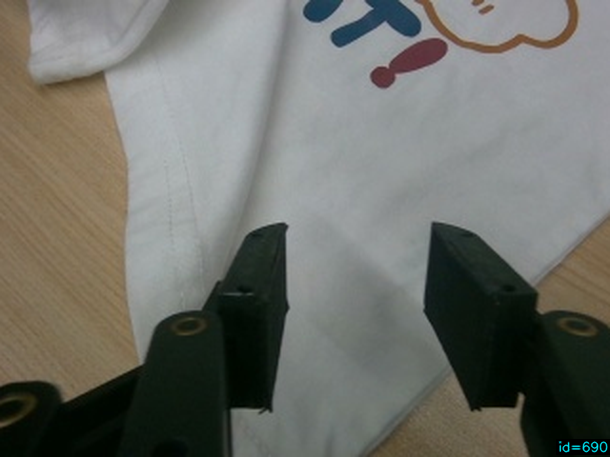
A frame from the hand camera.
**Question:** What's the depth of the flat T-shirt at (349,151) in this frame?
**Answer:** ~5.9 inches

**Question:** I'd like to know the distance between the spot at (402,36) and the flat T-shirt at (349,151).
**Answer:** ~2.3 inches

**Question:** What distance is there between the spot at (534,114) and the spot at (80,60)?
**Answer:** ~6.9 inches

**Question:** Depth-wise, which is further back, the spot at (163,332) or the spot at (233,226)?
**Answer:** the spot at (233,226)

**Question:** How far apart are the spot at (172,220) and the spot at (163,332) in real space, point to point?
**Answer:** ~3.0 inches

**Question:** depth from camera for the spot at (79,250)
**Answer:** ~5.4 inches

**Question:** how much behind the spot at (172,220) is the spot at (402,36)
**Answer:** ~1.1 inches

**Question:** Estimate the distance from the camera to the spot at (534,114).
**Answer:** ~6.2 inches

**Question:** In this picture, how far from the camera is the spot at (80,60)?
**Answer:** ~6.3 inches

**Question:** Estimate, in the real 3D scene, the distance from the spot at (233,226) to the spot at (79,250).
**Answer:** ~2.0 inches

